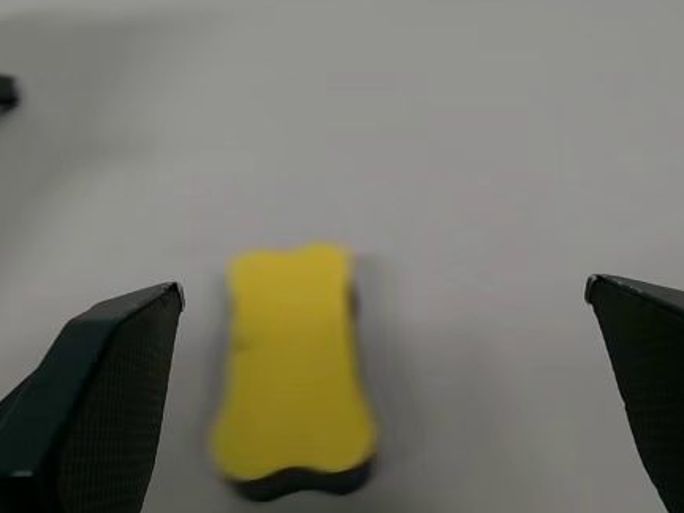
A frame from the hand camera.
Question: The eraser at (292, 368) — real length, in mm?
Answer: Maybe 59 millimeters.

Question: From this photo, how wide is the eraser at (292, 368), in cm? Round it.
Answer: About 3 centimeters, judging by the image.

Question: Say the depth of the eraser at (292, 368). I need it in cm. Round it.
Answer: 14 centimeters or so.

